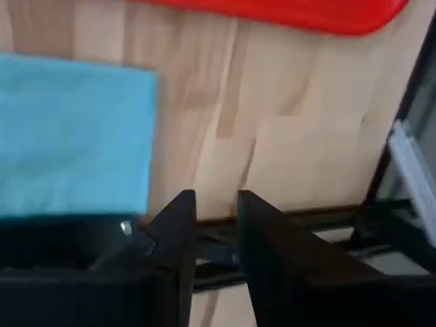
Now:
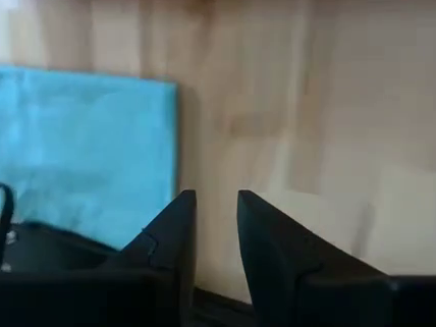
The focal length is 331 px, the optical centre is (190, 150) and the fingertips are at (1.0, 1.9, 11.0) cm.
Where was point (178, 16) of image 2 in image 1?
[158, 21]
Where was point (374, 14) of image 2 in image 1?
[265, 36]
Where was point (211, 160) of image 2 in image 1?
[171, 126]
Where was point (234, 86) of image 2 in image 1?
[192, 71]
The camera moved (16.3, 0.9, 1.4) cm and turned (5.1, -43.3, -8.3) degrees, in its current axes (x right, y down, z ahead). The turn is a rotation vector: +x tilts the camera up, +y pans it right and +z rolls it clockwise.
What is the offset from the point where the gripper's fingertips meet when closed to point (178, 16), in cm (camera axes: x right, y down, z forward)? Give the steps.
Match in image 1: (158, 21)
Lens distortion: small
With the camera's turn undone = (158, 21) rotated by (-5.1, 43.3, 8.3) degrees = (467, 42)
Disparity in x = 467 - 178 = 289 px
Pixels from centre = 467 - 190 = 277 px
Depth = (focal length * move right - pixels from centre * move ahead) / disparity = (331 * 16.3 - 277 * 1.4) / 289 = (5395.3 - 387.8) / 289 = 5007.5 / 289 = 17.3 cm
Right of the camera = (x - centre x) * depth / focal length = (178 - 190) * 17.3 / 331 = -0.6 cm
Down from the camera = (y - centre y) * depth / focal length = (16 - 150) * 17.3 / 331 = -7.0 cm
From the fingertips = (right, down, depth) - fingertips = (-0.6, -7.0, 17.3) - (1.0, 1.9, 11.0) = (-1.6, -8.9, 6.3) cm
Between the fingers? no
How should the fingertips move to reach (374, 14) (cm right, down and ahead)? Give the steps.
Match in image 1: (265, 36)
Lens distortion: small
With the camera's turn undone = (265, 36) rotated by (-5.1, 43.3, 8.3) degrees = (702, 44)
Disparity in x = 702 - 374 = 328 px
Pixels from centre = 702 - 190 = 512 px
Depth = (focal length * move right - pixels from centre * move ahead) / disparity = (331 * 16.3 - 512 * 1.4) / 328 = (5395.3 - 716.8) / 328 = 4678.5 / 328 = 14.3 cm
Right of the camera = (x - centre x) * depth / focal length = (374 - 190) * 14.3 / 331 = 7.9 cm
Down from the camera = (y - centre y) * depth / focal length = (14 - 150) * 14.3 / 331 = -5.9 cm
From the fingertips = (right, down, depth) - fingertips = (7.9, -5.9, 14.3) - (1.0, 1.9, 11.0) = (6.9, -7.8, 3.3) cm
Between the fingers? no
